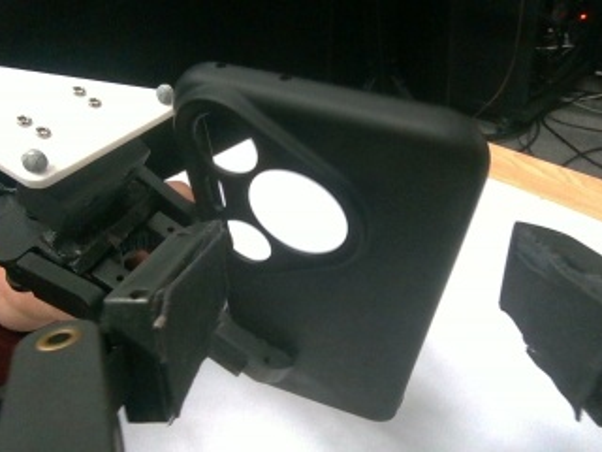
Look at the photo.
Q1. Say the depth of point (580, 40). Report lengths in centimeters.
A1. Close to 163.1cm.

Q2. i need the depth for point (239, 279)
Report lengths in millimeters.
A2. Roughly 158mm.

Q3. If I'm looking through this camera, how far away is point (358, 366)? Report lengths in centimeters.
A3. About 16.7cm.

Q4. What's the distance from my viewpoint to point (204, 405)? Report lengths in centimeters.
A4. 31.6cm from the camera.

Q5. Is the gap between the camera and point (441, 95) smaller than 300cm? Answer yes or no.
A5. yes

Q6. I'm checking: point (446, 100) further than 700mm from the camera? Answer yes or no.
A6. yes

